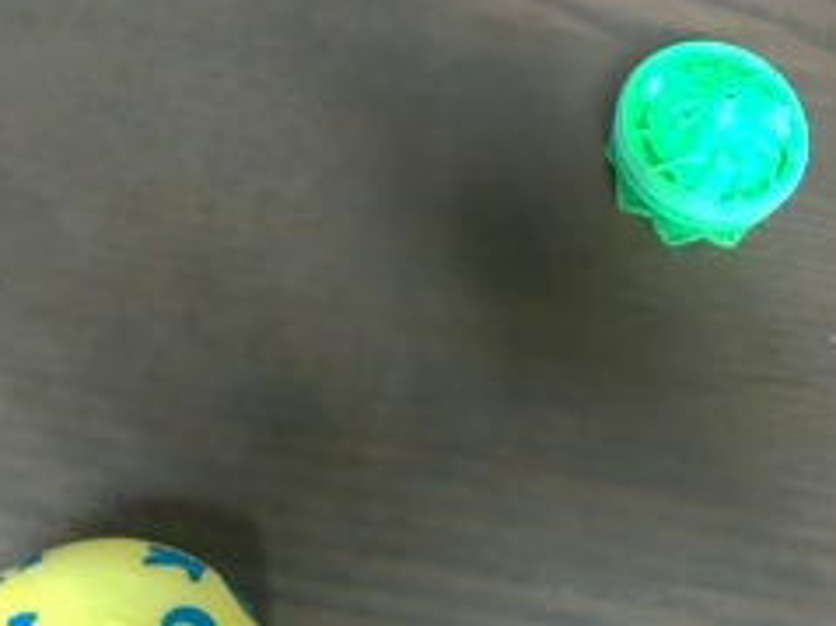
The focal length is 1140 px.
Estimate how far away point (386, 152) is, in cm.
30.4
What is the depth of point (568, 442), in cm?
29.0
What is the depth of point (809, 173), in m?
0.323
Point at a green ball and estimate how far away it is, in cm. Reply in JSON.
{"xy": [704, 138], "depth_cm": 29.0}
